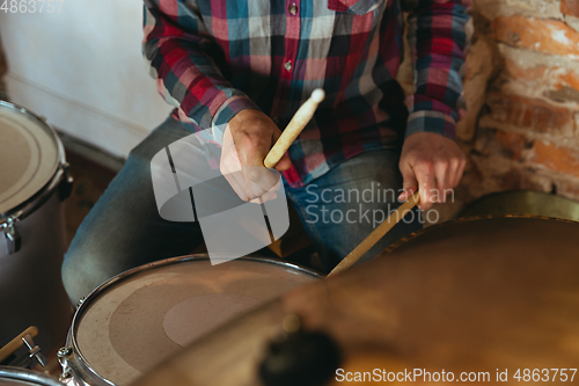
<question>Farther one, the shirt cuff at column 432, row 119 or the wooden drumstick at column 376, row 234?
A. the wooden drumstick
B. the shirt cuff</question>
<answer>B</answer>
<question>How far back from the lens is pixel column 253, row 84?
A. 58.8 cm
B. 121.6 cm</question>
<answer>B</answer>
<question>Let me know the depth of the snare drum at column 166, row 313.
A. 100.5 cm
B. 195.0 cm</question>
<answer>A</answer>
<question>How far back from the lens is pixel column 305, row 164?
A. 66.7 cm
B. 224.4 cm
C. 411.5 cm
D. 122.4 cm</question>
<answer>D</answer>
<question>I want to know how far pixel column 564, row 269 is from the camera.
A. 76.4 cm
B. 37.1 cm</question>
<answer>A</answer>
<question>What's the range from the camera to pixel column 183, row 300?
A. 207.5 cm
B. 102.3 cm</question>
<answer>B</answer>
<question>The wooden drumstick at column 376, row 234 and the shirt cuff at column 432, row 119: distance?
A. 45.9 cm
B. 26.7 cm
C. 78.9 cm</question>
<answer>B</answer>
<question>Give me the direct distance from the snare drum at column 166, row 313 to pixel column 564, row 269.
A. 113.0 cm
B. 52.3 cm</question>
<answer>B</answer>
